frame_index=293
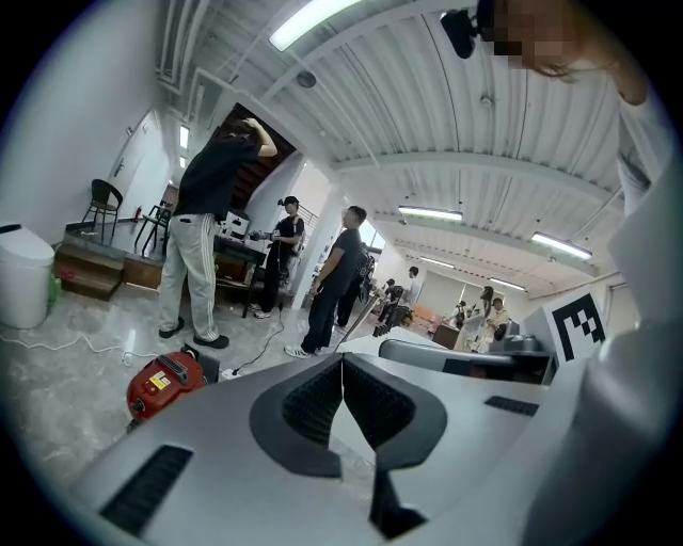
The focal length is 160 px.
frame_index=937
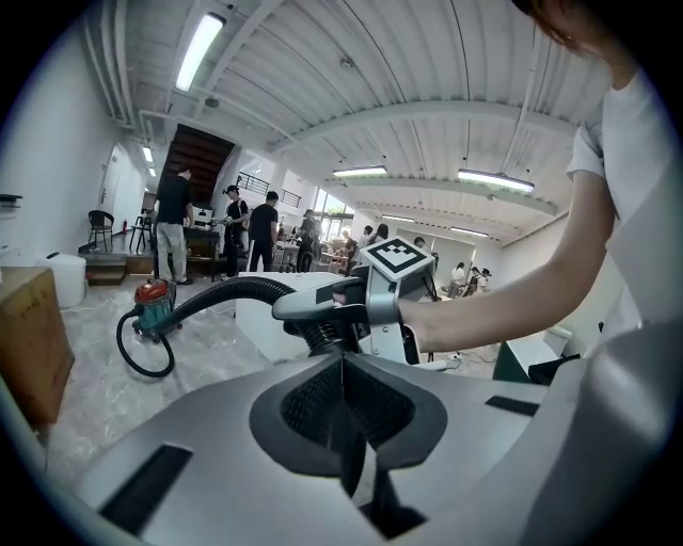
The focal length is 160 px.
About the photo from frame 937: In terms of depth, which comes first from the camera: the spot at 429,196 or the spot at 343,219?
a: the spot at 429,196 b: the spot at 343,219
a
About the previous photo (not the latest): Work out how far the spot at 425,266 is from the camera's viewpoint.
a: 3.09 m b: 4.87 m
b
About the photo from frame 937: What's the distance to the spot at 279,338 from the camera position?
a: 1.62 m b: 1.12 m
b
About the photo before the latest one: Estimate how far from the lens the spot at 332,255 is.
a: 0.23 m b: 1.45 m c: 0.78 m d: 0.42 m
b
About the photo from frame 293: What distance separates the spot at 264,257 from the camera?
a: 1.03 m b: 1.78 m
b
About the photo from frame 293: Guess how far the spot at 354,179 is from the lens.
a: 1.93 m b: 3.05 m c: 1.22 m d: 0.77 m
b
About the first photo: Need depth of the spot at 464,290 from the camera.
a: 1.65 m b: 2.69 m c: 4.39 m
c
